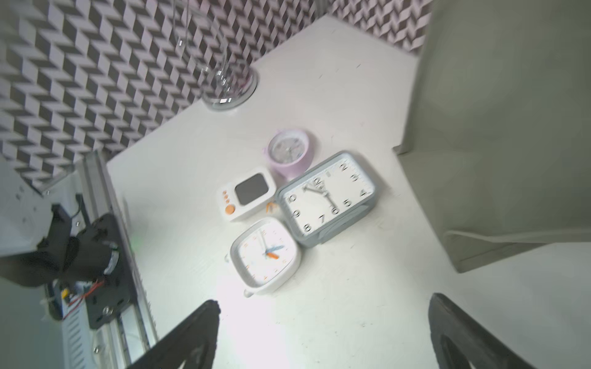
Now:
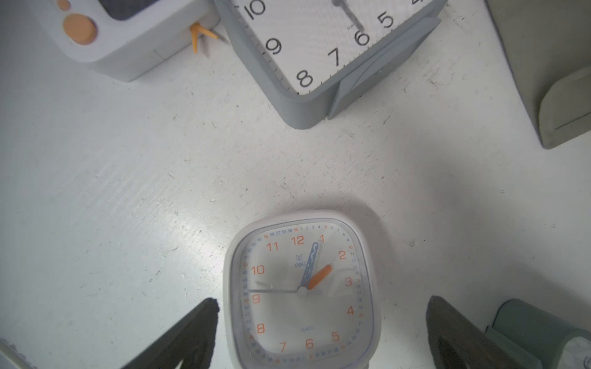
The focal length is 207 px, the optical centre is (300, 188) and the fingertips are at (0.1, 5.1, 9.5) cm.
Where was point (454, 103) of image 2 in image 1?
[394, 240]
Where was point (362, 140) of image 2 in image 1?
[337, 257]
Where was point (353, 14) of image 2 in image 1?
[332, 201]
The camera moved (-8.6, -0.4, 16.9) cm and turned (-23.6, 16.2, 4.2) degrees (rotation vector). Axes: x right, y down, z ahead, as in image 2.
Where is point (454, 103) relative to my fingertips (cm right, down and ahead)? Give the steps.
In image 1: (394, 240)
Lens distortion: small
With the camera's turn undone = (394, 240) rotated by (23.6, -16.2, -4.2) degrees = (329, 148)
Disparity in x = 329 - 454 = -125 px
Pixels from centre = 329 - 300 = 29 px
Depth = (focal length * move right - pixels from centre * move ahead) / disparity = (207 * (-8.6) - 29 * 16.9) / (-125) = (-1780.2 - 490.1) / (-125) = -2270.3 / (-125) = 18.2 cm
Right of the camera ~ 13.5 cm
Down from the camera ~ -6.9 cm
From the fingertips = (right, down, depth) - fingertips = (13.5, -6.9, 18.2) - (0.1, 5.1, 9.5) = (13.4, -12.0, 8.7) cm
Between the fingers? no
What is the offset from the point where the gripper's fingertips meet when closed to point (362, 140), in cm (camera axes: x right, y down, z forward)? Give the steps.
In image 1: (337, 257)
Lens distortion: small
With the camera's turn undone = (337, 257) rotated by (23.6, -16.2, -4.2) degrees = (278, 168)
Disparity in x = 278 - 362 = -84 px
Pixels from centre = 278 - 300 = -22 px
Depth = (focal length * move right - pixels from centre * move ahead) / disparity = (207 * (-8.6) - (-22) * 16.9) / (-84) = (-1780.2 - (-371.8)) / (-84) = -1408.4 / (-84) = 16.8 cm
Right of the camera ~ 5.0 cm
Down from the camera ~ -3.6 cm
From the fingertips = (right, down, depth) - fingertips = (5.0, -3.6, 16.8) - (0.1, 5.1, 9.5) = (4.9, -8.7, 7.3) cm
Between the fingers? no
